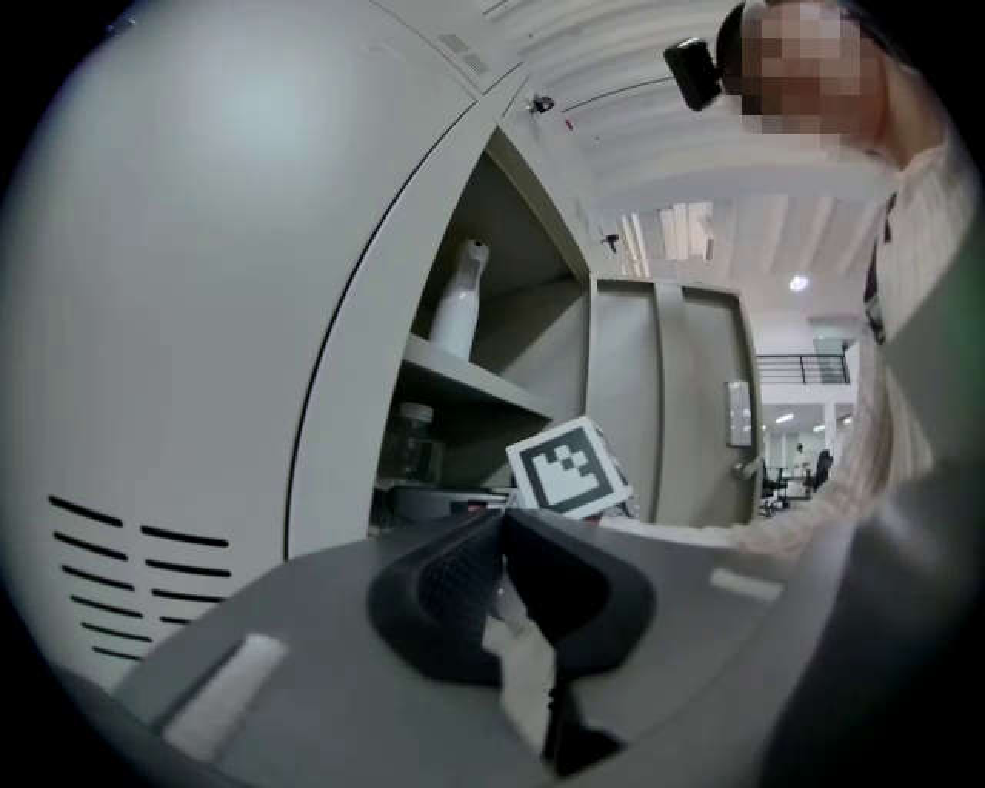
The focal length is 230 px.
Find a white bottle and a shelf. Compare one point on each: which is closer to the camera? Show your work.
White bottle: at (459, 299), depth ~ 26.6 cm
Shelf: at (479, 380), depth ~ 20.8 cm
Compare the depths: 20.8 < 26.6
Answer: shelf
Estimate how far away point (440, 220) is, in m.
0.102
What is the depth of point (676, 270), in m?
3.531
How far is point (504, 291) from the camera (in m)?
0.437
